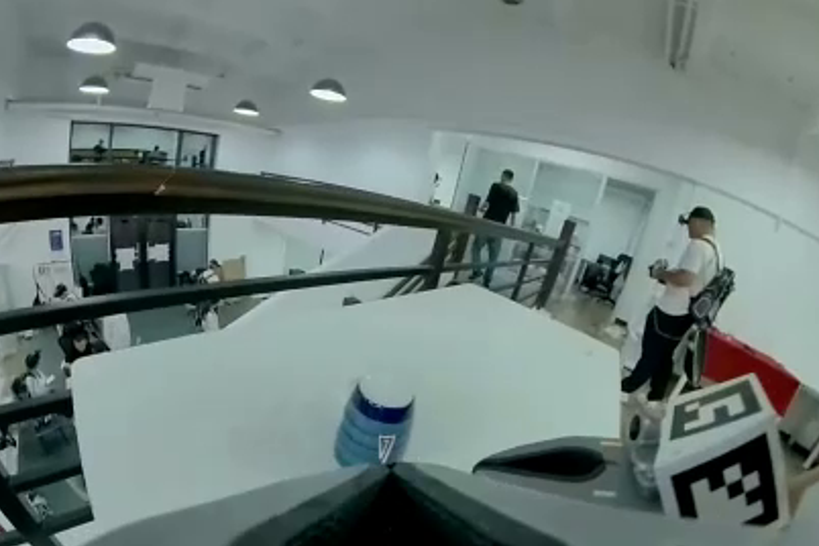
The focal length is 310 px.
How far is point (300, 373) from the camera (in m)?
0.444
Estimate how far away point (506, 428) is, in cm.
43.6
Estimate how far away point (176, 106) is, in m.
4.222
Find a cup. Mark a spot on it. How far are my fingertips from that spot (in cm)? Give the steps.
Where the fingertips would meet: pixel (412, 461), depth ≈ 11.0 cm
Cup: pixel (375, 422), depth ≈ 28.0 cm
Forward = object depth - fingertip depth = 28.0 - 11.0 = 17.0 cm
Right of the fingertips ≈ -2.2 cm
Down from the fingertips ≈ 4.3 cm
Straight-line distance = √(forward² + right² + down²) = √(17.0² + (-2.2)² + 4.3²) = 17.7 cm
